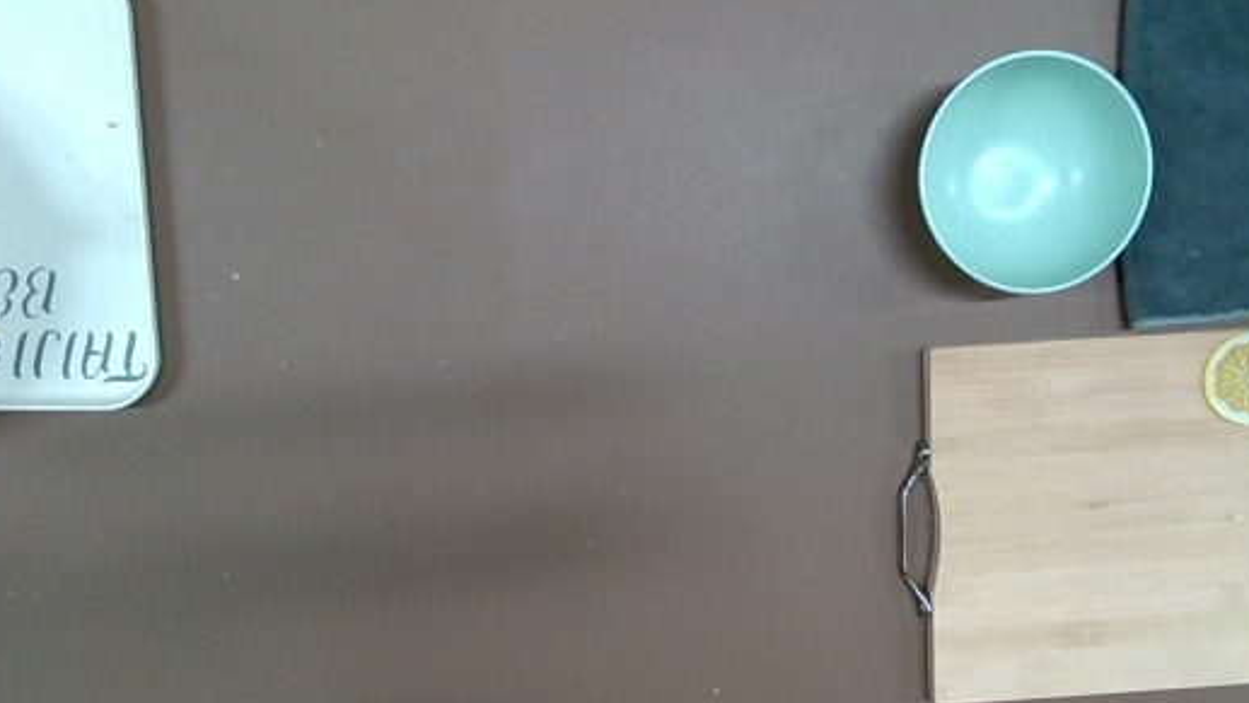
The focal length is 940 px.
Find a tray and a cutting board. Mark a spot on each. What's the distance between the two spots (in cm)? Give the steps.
Tray: pixel (30, 182), depth ≈ 55.0 cm
Cutting board: pixel (1093, 518), depth ≈ 59.3 cm
Gap across the image ≈ 67.9 cm
Depth gap = 59.3 - 55.0 = 4.3 cm
Straight-line distance = sqrt(gap across the image^2 + depth gap^2) = sqrt(67.9^2 + 4.3^2) = 68.0 cm
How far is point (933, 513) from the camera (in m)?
0.593
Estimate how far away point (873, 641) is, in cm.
61.0
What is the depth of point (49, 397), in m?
0.567
